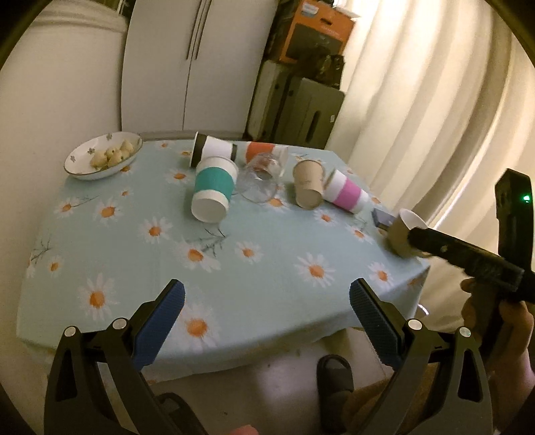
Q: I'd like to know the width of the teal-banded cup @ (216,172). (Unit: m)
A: Around 0.057 metres, I'd say.
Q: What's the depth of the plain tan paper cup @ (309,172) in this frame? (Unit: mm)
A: 390 millimetres or so.
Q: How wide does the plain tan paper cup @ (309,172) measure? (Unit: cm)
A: Something like 5.3 centimetres.
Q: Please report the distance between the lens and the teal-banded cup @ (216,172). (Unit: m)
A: That's 0.301 metres.
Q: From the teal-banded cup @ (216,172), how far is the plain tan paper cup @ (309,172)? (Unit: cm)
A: Around 18.4 centimetres.
